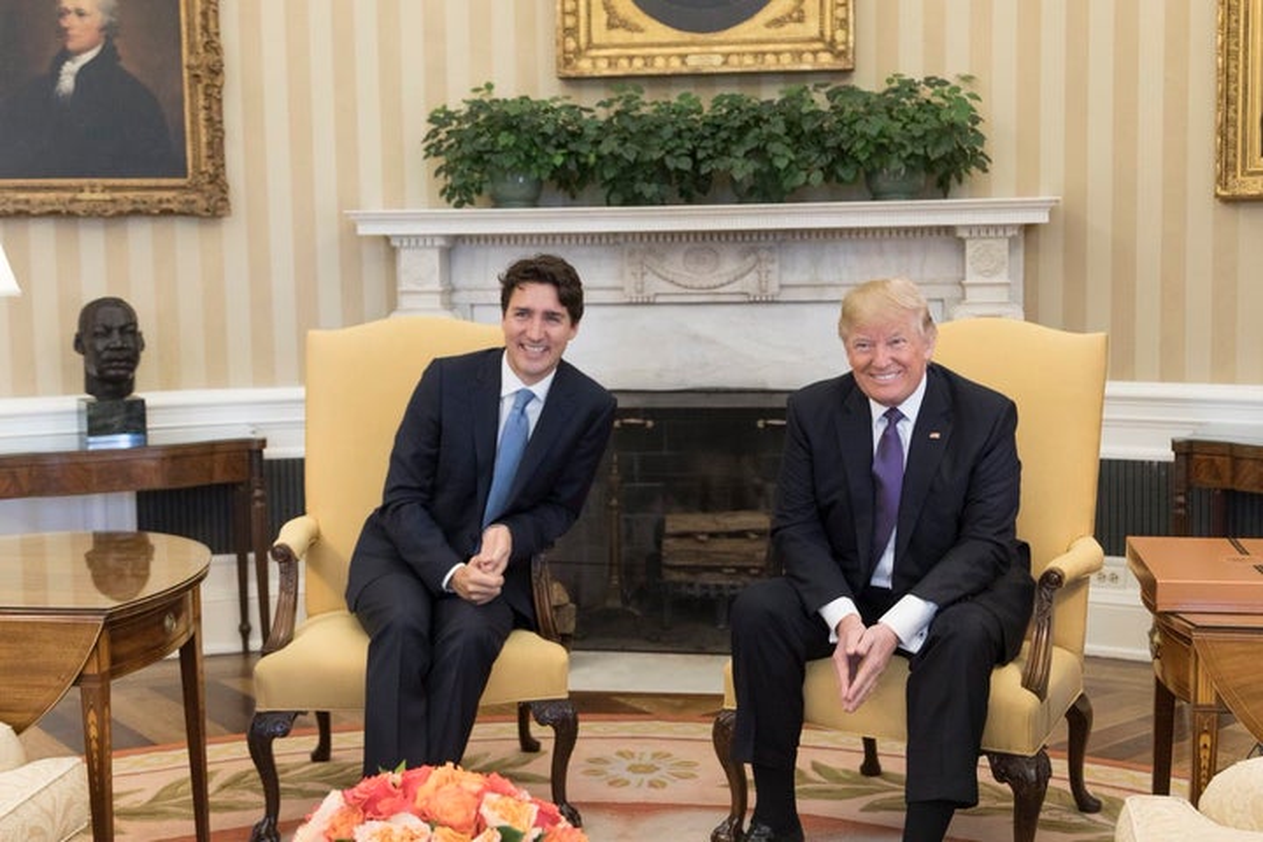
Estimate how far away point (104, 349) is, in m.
5.246
